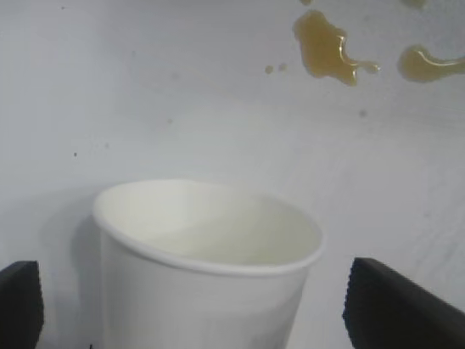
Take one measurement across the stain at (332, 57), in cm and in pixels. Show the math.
True span ≈ 3.0 cm
Edge pixels: (297, 21), (356, 82)
Apparent span = sqrt((356 - 297)^2 + (82 - 21)^2) = 85 px
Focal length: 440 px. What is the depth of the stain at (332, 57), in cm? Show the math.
Distance = focal length * true span / apparent span = 440 * 3.0 / 85 = 15.5 cm
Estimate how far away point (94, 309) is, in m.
0.169
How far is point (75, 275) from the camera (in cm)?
16.8
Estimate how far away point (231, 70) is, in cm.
15.7
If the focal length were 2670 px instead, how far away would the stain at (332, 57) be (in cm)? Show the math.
Distance = focal length * true span / apparent span = 2670 * 3.0 / 85 = 94.2 cm
